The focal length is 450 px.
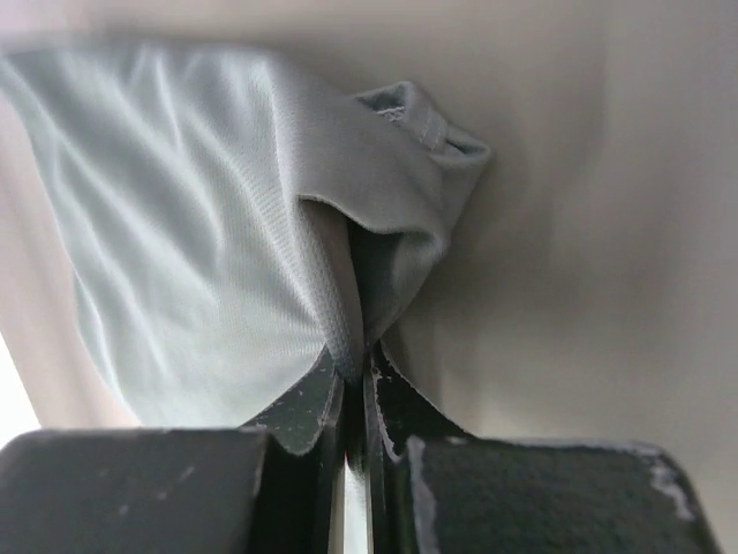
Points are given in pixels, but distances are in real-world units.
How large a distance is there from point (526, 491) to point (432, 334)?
0.373 ft

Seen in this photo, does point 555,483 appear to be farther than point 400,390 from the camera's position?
No

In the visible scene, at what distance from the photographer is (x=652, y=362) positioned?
107 millimetres

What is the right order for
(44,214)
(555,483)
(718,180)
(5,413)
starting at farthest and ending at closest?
1. (5,413)
2. (44,214)
3. (718,180)
4. (555,483)

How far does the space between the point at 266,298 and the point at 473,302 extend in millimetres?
73

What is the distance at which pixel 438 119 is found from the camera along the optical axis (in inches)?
4.56

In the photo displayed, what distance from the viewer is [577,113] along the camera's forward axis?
0.099 meters

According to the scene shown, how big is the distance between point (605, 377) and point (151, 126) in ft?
0.602

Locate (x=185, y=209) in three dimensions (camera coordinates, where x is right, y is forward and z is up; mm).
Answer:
(-73, 179, 28)

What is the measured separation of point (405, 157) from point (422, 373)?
0.239ft

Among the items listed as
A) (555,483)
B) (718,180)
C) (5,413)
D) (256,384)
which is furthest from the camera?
(5,413)

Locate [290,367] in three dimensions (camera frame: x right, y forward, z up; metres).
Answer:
(-0.029, 0.164, -0.031)

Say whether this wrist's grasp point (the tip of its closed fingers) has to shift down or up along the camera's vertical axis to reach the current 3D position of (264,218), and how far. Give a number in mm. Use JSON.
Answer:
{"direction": "up", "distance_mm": 41}

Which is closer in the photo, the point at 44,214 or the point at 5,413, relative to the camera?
the point at 44,214

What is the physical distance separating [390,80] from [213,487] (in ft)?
0.381

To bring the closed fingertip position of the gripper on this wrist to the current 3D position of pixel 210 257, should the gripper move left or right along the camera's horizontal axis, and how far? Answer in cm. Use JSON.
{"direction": "left", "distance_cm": 5.7}

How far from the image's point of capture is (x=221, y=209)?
16.4 centimetres

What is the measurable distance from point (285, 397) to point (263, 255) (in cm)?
7.8

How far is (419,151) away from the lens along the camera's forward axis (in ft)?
0.382

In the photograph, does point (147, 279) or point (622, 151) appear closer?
point (622, 151)

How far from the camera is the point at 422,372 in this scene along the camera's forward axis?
0.500 feet

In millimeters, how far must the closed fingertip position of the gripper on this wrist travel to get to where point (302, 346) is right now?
21

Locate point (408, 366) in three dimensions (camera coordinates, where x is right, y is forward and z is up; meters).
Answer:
(0.014, 0.156, -0.029)

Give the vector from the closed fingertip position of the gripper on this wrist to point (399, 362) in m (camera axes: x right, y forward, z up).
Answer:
(0.014, 0.009, -0.008)

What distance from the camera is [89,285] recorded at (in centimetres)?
21.3

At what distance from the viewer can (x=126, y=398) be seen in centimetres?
22.3

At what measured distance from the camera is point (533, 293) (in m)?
0.119
